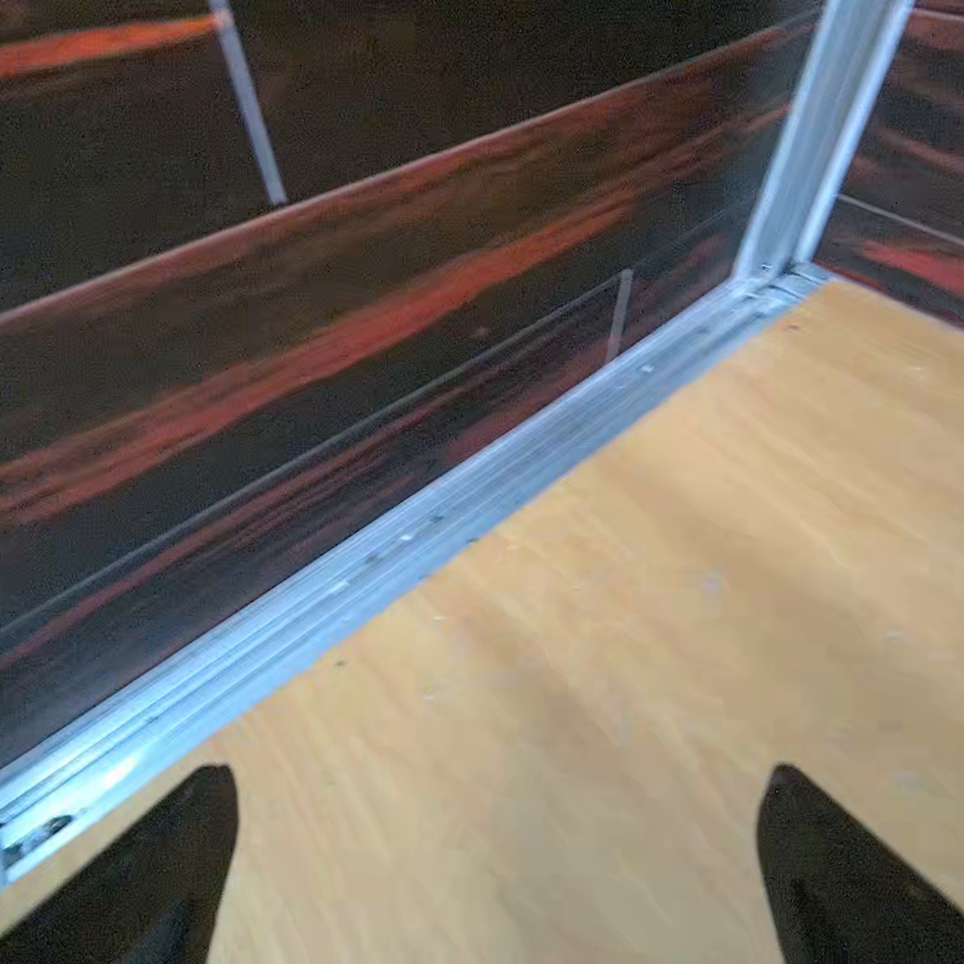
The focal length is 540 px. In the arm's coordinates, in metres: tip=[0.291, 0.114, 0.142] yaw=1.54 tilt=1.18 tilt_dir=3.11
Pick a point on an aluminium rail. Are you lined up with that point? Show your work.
Aluminium rail: at (363, 576)
Going straight down, the gripper lands at: (487, 891)
Gap right in the picture ≈ -0.069 m
Gap up in the picture ≈ 0.140 m
Picture right, in the arm's axes = (cos(yaw), sin(yaw)) = (cos(1.54), sin(1.54)) = (0.031, 1.000)
Picture up, in the arm's axes = (-sin(yaw), cos(yaw)) = (-1.000, 0.031)
Move = gap right · picture right + gap up · picture up = -0.069 · (0.031, 1.000) + 0.140 · (-1.000, 0.031) = (-0.142, -0.065) m
New position = tip + move = (0.291, 0.114) + (-0.142, -0.065) = (0.149, 0.049) m
Length of the move = √((-0.142)² + (-0.065)²) = 0.156 m
Lined up (within 0.02 m)? 0.156 ≥ 0.02, so no
